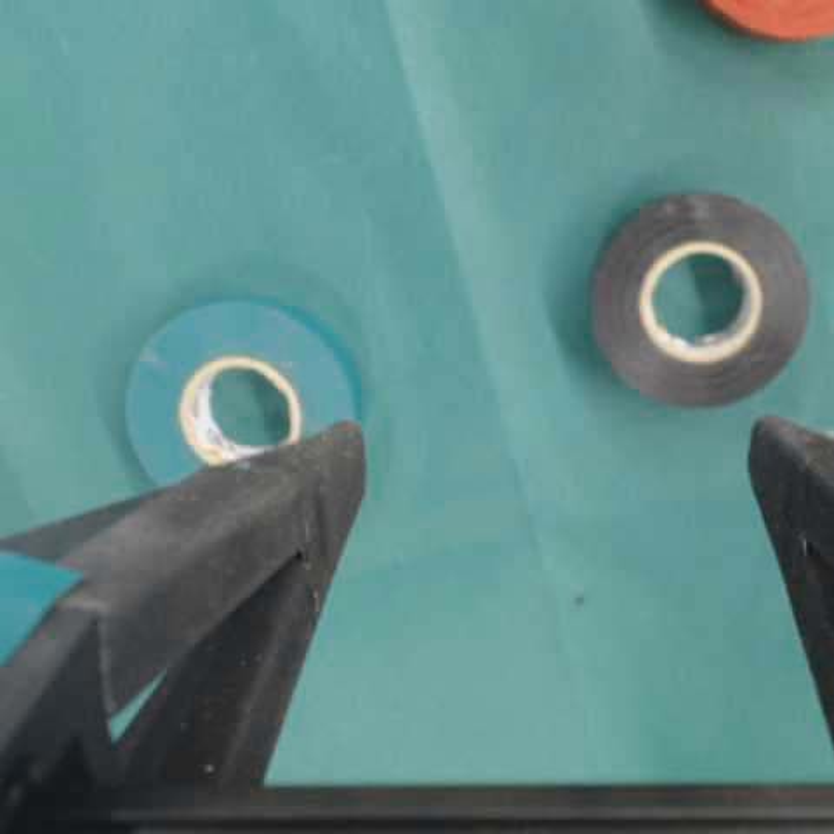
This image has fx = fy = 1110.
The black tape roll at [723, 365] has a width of 0.066 m.
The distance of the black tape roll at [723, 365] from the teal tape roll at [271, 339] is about 0.140 m.
